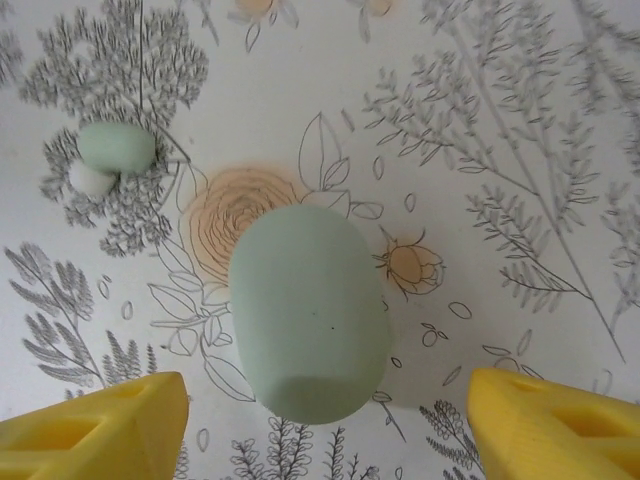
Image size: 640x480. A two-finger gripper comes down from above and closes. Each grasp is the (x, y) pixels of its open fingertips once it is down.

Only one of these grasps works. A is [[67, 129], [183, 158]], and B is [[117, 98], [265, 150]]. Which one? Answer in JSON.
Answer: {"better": "A", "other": "slips"}

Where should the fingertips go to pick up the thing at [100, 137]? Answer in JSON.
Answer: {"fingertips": [[87, 91], [147, 219]]}

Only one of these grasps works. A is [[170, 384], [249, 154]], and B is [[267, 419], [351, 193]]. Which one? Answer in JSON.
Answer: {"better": "B", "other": "slips"}

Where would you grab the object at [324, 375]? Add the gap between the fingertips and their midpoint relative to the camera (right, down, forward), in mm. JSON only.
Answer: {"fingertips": [[203, 313], [412, 297]], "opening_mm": 65, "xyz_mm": [-4, 20, 121]}

